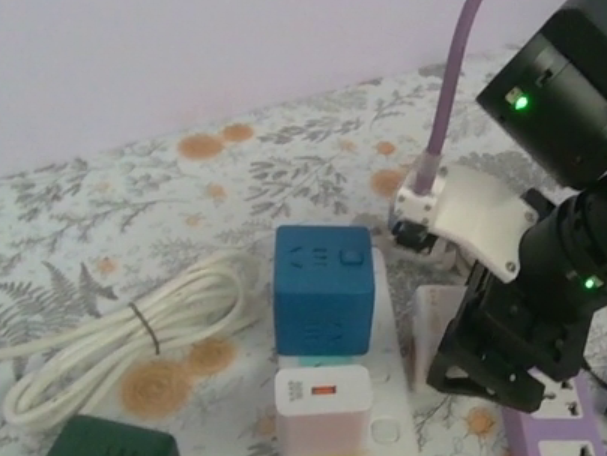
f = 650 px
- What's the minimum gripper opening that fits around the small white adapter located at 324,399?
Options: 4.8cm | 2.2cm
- 4.8cm
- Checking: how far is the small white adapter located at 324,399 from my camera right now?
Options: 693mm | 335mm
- 335mm
